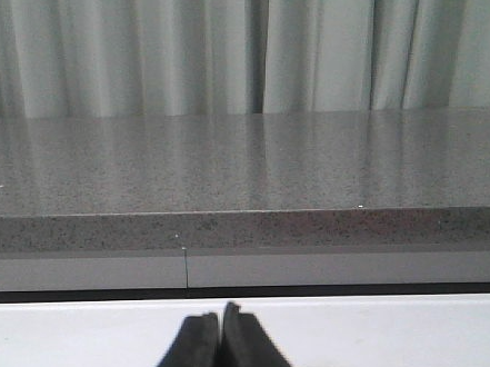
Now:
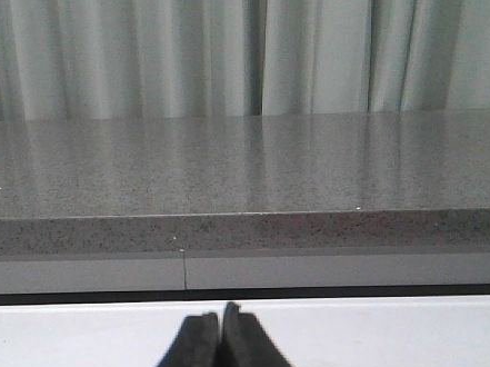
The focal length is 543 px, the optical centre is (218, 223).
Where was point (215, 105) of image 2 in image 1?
[216, 102]
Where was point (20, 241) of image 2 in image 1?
[21, 239]
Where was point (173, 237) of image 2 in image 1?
[175, 235]
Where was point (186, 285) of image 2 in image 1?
[187, 283]
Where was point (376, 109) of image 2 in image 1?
[378, 107]
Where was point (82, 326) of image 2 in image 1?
[84, 324]
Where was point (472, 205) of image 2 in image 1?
[476, 203]
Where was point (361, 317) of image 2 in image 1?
[364, 315]
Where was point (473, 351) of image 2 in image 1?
[477, 350]
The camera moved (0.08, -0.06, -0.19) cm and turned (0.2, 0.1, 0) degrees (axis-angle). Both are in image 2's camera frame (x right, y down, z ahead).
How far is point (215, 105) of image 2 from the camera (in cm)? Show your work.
Match in image 1: (216, 102)
Lens distortion: small
Corrected for the turn = (216, 102) rotated by (-0.2, -0.1, 0) degrees = (215, 104)
Parallax in y = 104 − 105 = -1 px, too small to triangulate
Depth ≈ 109.4 cm
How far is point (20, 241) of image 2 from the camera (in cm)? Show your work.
Match in image 1: (21, 239)
Lens distortion: small
Corrected for the turn = (21, 239) rotated by (-0.2, -0.1, 0) degrees = (20, 241)
Parallax in x = 20 − 20 = 0 px, too small to triangulate
Depth ≈ 56.4 cm
